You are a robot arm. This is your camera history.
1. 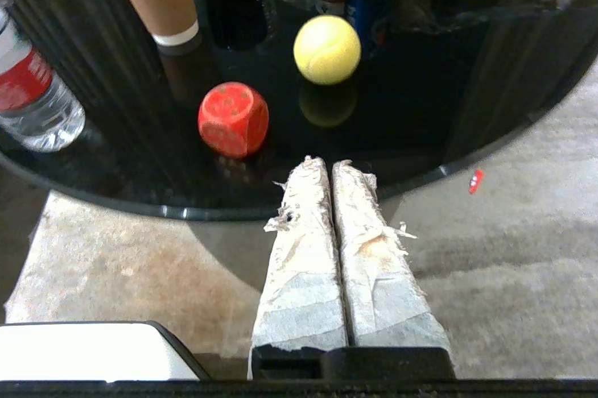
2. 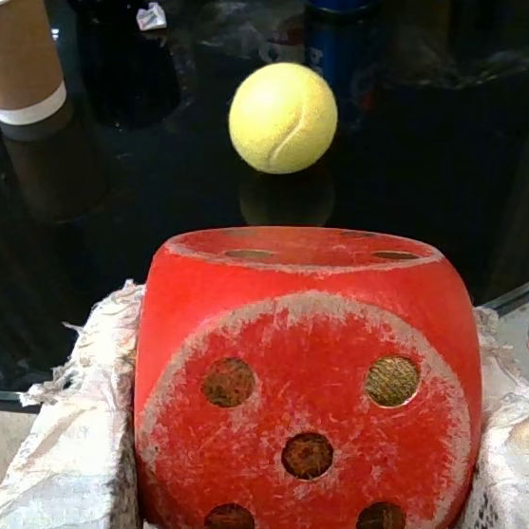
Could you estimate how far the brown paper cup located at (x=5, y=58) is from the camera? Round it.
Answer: About 41 centimetres.
